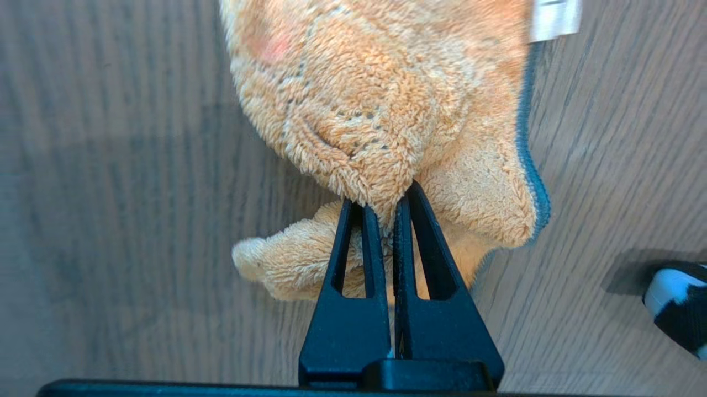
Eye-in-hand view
[INFO] estimated 3D distance, the point at column 686, row 110 to the point at column 185, row 114: 0.24 m
[INFO] estimated 3D distance, the point at column 183, row 155 to the point at column 670, row 41: 0.23 m
[INFO] estimated 3D distance, the point at column 41, row 292 to the point at column 143, row 98: 0.13 m
